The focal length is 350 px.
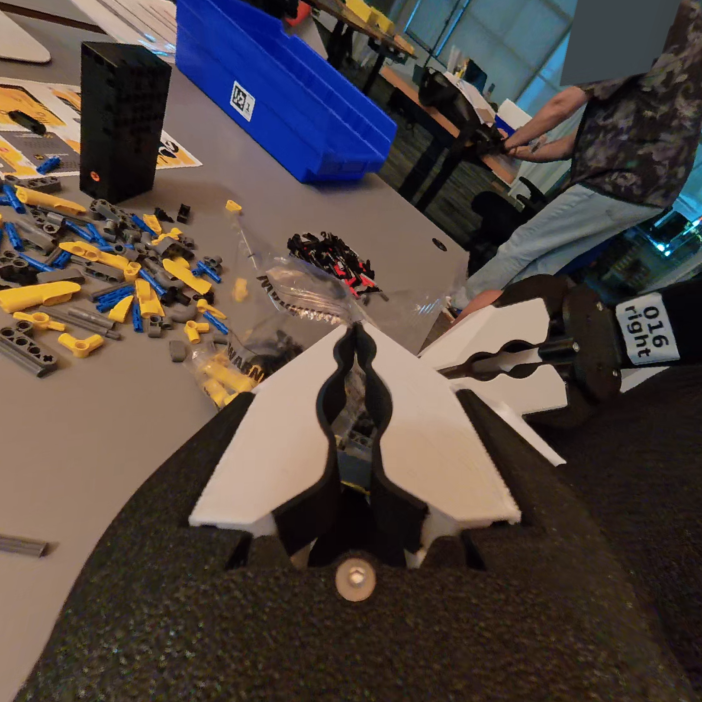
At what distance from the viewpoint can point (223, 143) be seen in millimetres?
462

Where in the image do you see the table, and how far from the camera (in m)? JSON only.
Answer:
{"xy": [33, 436], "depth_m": 0.175}

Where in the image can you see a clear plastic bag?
(302, 297)

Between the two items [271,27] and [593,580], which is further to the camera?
[271,27]

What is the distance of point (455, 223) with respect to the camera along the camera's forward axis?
10.858ft

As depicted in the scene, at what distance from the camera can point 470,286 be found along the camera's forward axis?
6.404 ft

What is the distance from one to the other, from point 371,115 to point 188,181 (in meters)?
0.384

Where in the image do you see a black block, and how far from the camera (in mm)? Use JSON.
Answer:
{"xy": [123, 122], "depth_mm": 258}

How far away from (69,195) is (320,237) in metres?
0.242

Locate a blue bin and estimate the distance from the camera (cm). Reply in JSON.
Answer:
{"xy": [284, 99], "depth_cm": 45.9}

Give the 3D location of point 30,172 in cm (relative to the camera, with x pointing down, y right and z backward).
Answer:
(-13.6, -24.4, -27.5)

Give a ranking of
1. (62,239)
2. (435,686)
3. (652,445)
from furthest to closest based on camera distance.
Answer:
(62,239) > (652,445) > (435,686)

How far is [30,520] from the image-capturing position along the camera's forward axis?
156 mm

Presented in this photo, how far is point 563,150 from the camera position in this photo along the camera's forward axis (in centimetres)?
161.1

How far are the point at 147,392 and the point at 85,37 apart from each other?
51.5cm

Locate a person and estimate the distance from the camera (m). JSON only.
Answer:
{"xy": [617, 144], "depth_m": 1.309}

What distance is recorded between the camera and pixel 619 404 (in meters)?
0.265

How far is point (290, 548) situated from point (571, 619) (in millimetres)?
50

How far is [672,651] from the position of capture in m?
0.135

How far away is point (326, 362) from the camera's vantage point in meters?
0.107

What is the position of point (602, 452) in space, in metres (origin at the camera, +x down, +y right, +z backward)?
(0.066, 0.164, -0.221)

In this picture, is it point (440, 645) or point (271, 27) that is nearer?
point (440, 645)
